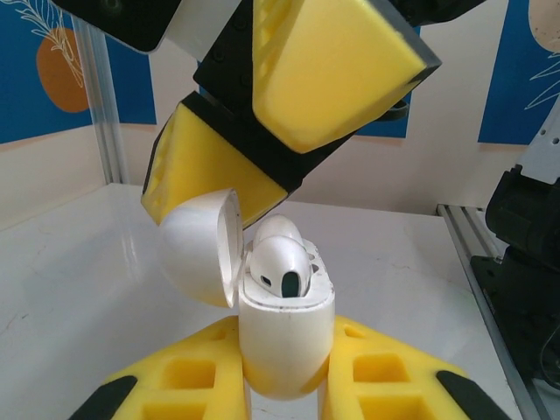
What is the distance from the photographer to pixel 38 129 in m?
0.643

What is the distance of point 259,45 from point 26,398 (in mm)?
342

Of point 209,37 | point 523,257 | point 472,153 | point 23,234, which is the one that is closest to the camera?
point 209,37

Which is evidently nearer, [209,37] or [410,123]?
[209,37]

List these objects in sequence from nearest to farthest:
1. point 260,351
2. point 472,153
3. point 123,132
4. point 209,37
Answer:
point 260,351 → point 209,37 → point 472,153 → point 123,132

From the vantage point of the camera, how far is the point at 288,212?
63.0cm

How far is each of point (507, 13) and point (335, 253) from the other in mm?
466

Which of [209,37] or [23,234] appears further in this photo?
[23,234]

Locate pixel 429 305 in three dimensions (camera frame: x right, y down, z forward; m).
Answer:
(0.168, 0.111, 0.387)

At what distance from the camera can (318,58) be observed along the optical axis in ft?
0.233

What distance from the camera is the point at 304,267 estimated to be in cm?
7.0

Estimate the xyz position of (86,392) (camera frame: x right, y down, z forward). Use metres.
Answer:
(-0.162, 0.153, 0.283)

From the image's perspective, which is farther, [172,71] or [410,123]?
[172,71]

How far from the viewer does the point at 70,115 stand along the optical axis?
709 mm

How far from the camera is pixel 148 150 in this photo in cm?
80.0

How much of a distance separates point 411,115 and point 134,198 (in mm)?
561

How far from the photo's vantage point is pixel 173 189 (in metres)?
0.110

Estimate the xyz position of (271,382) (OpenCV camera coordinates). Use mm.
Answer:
(-2, 35, 68)

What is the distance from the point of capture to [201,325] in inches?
14.11

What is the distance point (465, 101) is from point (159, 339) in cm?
60.1

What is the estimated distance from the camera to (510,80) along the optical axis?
569mm

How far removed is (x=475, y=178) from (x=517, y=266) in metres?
0.331

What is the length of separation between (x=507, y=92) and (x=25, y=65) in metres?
0.841
